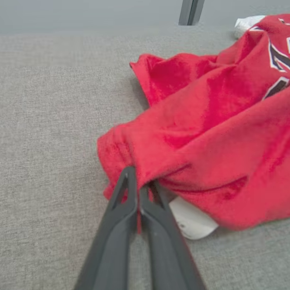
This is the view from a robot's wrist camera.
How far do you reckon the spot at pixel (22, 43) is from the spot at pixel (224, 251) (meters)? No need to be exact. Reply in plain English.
The estimated distance from the spot at pixel (224, 251) to the spot at pixel (22, 43) is 0.33 m.

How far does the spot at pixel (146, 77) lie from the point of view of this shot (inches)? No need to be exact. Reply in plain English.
From where the picture was taken, the spot at pixel (146, 77) is about 8 in away.

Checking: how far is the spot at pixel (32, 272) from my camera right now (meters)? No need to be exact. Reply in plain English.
Along the camera's viewing axis, the spot at pixel (32, 272) is 0.13 m out.

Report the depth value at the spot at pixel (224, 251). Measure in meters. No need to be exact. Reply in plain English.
The range from the camera to the spot at pixel (224, 251) is 0.15 m.

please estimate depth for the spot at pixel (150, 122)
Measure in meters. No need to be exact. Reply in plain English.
In camera coordinates, the spot at pixel (150, 122) has a depth of 0.14 m.

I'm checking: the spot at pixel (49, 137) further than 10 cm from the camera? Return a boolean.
True

